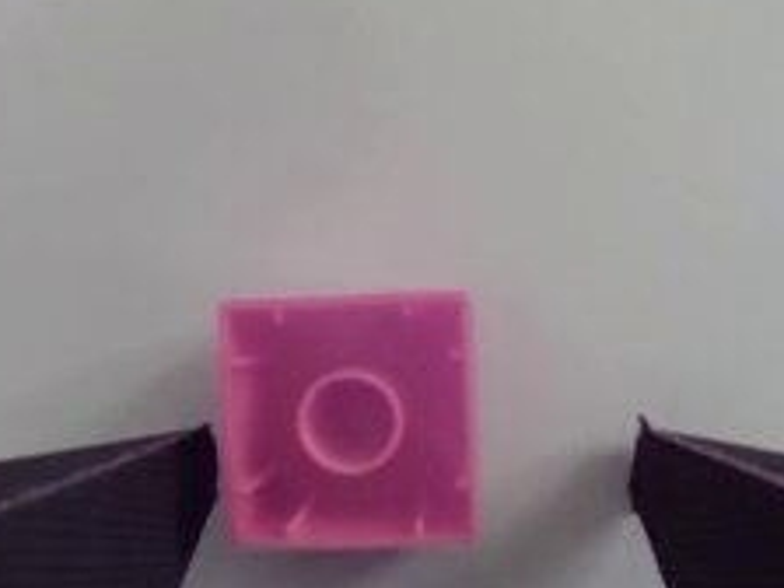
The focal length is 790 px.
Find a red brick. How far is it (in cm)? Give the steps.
Pixel: (351, 414)
Edge pixels: (218, 425), (473, 419)
Size in pixels = √((473 - 218)² + (425 - 419)²) = 255 px
True size ≈ 3.2 cm
Distance = focal length × true size / size in pixels = 790 × 3.2 / 255 = 9.9 cm
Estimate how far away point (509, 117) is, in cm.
12.1
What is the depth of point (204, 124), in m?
0.123
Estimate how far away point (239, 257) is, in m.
0.121
